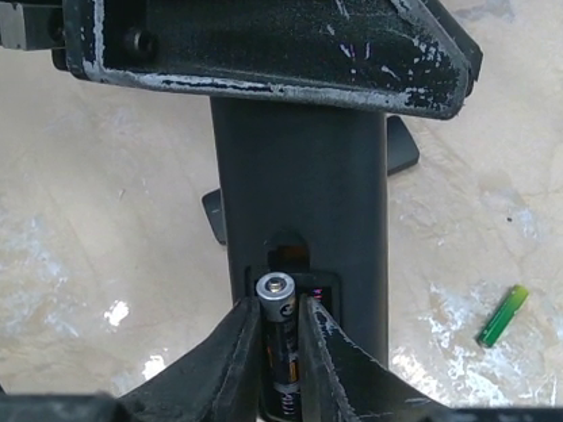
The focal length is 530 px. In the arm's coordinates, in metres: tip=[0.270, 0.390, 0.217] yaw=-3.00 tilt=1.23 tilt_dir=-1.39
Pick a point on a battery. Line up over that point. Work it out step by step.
Battery: pixel (275, 294)
Spot straight below the gripper: (276, 307)
Offset right in the picture ≈ 0.001 m
Offset up in the picture ≈ 0.000 m
Picture right, in the arm's axes = (cos(yaw), sin(yaw)) = (cos(-3.00), sin(-3.00)) = (-0.990, -0.141)
Picture up, in the arm's axes = (-sin(yaw), cos(yaw)) = (0.141, -0.990)
Move = offset right * picture right + offset up * picture up = 0.001 * (-0.990, -0.141) + 0.000 * (0.141, -0.990) = (-0.001, 0.000) m
New position = tip + move = (0.270, 0.390) + (-0.001, 0.000) = (0.269, 0.390) m
Distance to move = sqrt((-0.001)^2 + 0.000^2) = 0.001 m
Lined up before the move (within 0.02 m)? 0.001 < 0.02, so yes
